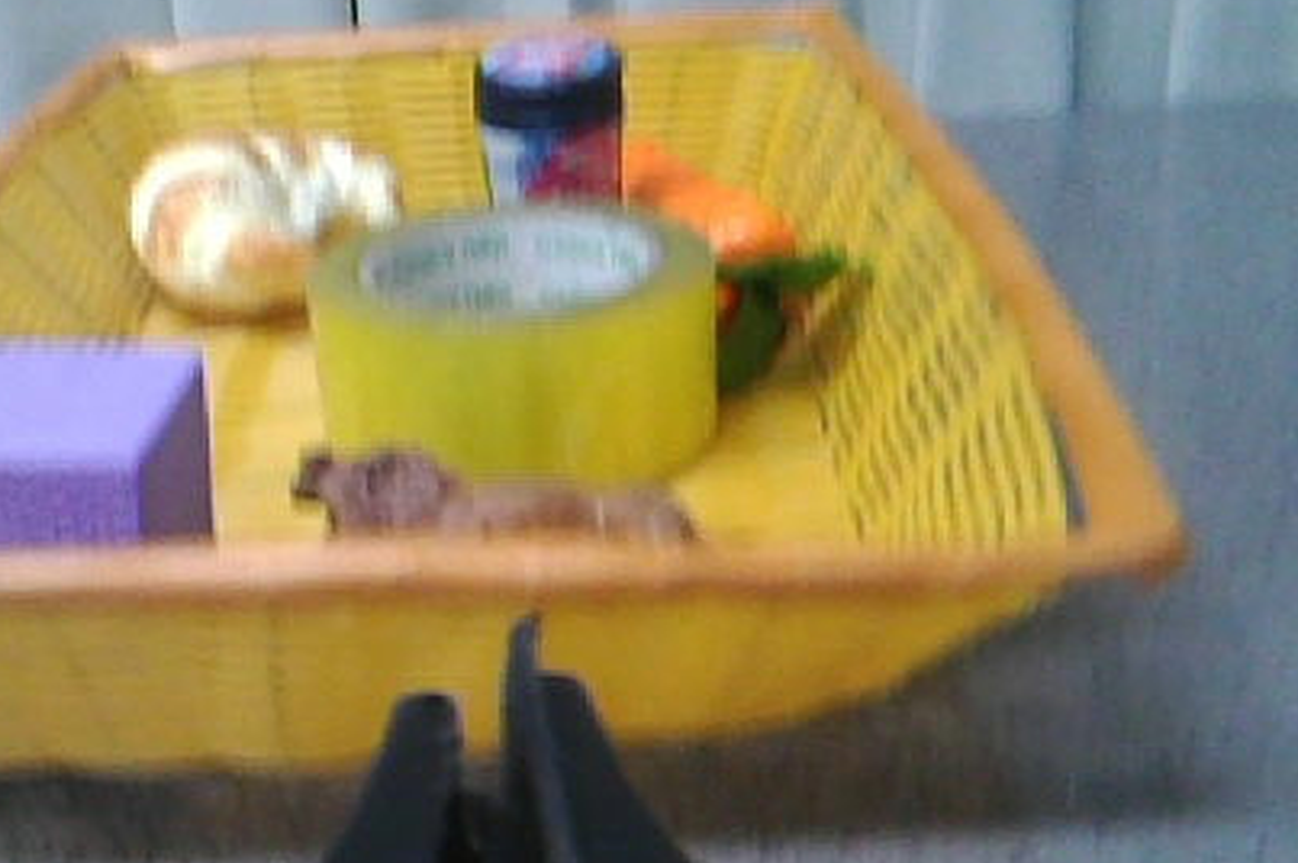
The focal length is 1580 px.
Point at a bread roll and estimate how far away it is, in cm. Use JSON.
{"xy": [233, 210], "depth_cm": 51.6}
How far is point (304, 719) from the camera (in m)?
0.294
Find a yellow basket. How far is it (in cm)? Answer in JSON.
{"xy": [884, 507], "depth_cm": 36.6}
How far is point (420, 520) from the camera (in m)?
0.334
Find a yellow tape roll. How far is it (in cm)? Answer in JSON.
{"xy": [533, 339], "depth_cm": 37.9}
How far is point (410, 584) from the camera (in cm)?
26.2
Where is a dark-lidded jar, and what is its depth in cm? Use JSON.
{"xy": [549, 98], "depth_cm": 49.0}
